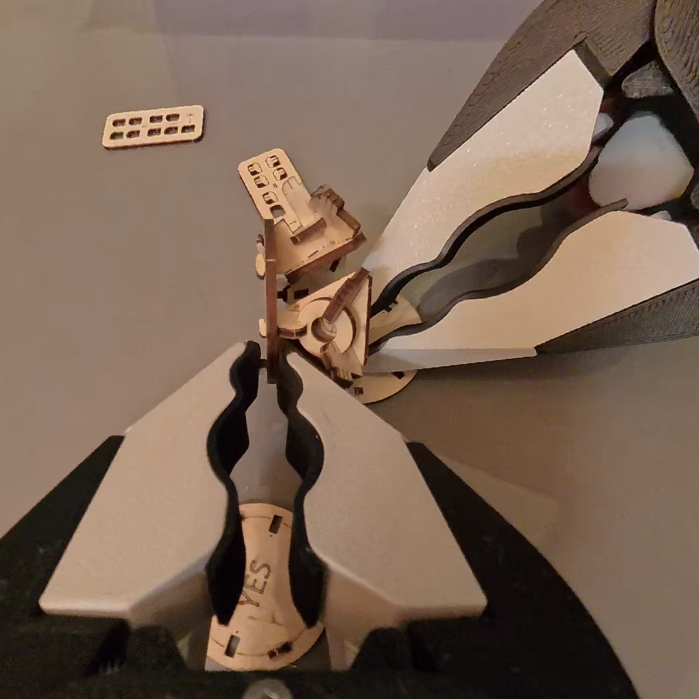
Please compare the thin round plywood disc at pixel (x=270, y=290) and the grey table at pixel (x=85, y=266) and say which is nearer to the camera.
the thin round plywood disc
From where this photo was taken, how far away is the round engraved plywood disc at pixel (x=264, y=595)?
approx. 14.2 centimetres
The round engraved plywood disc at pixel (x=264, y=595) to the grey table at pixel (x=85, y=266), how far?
approx. 16.8 centimetres
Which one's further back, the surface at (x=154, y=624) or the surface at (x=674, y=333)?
the surface at (x=674, y=333)
